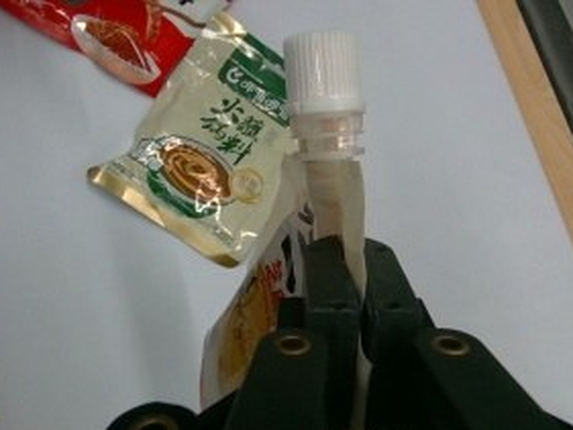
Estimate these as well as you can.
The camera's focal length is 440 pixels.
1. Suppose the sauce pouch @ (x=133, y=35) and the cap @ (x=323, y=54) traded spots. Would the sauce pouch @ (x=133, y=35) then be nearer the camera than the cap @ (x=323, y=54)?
yes
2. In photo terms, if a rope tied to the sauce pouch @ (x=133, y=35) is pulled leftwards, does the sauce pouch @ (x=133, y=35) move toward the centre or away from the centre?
away from the centre
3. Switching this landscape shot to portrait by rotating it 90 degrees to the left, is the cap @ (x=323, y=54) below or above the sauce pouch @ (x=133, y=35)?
above
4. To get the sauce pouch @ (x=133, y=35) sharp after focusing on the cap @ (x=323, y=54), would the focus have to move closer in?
no
